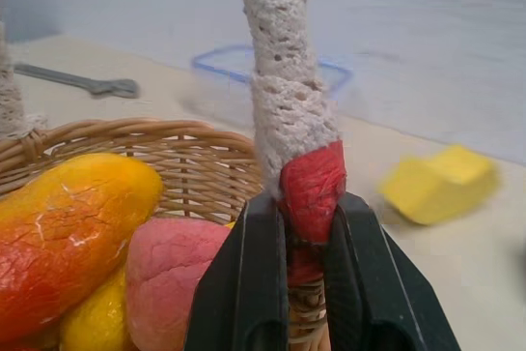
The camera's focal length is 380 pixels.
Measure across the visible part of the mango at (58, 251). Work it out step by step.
Real size ≈ 5.9 cm
Endpoints: (18, 190), (86, 295)
Size in the image = √((86 - 18)² + (295 - 190)²) = 125 px
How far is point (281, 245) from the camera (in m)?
0.070
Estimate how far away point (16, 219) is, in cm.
16.3
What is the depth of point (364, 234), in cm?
7.2
